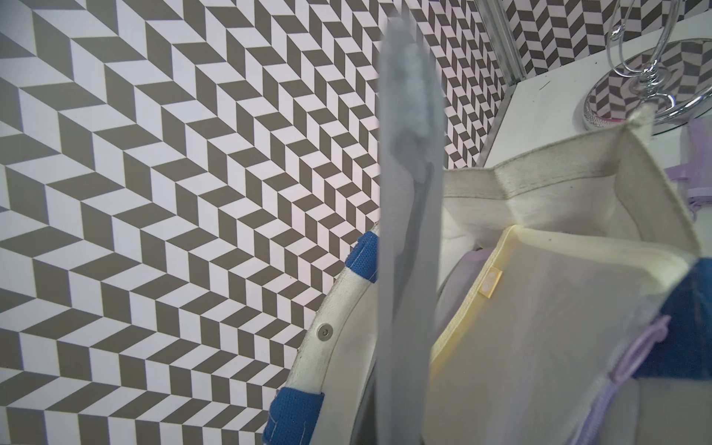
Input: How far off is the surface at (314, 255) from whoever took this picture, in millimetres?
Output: 396
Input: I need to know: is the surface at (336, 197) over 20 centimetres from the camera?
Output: Yes
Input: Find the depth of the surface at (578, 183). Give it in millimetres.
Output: 148
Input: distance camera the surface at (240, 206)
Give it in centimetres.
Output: 32.1
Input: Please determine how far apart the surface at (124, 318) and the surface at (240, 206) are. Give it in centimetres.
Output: 16.3
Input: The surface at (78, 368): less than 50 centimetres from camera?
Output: Yes
